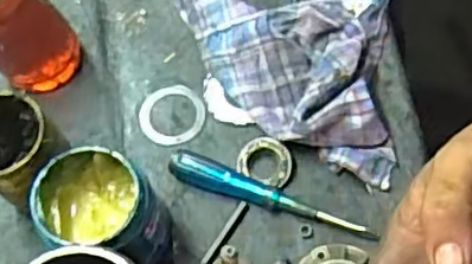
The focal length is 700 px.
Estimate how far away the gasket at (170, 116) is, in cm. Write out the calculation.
Edge pixels: (137, 117), (207, 117)
True span ≈ 6.9 cm
Apparent span = 207 − 137 = 70 px
Distance from the camera = focal length × true span / apparent span = 700 × 6.9 / 70 = 69.0 cm
